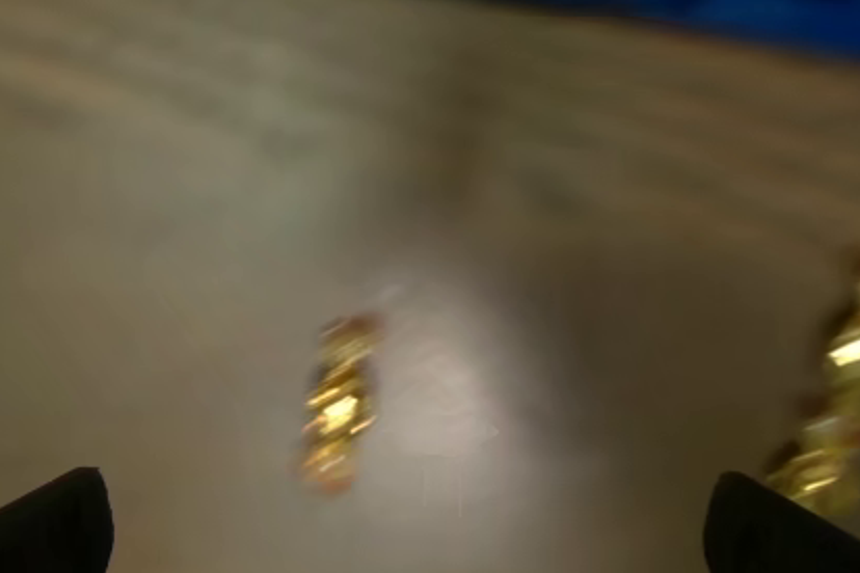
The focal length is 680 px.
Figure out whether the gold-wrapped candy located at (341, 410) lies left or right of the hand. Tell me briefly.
Left, that's it.

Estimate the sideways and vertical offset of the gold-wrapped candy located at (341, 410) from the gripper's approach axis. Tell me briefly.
It's 2.8cm left and 8.4cm down.

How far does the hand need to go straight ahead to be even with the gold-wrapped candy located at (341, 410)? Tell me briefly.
Still 11.2cm.

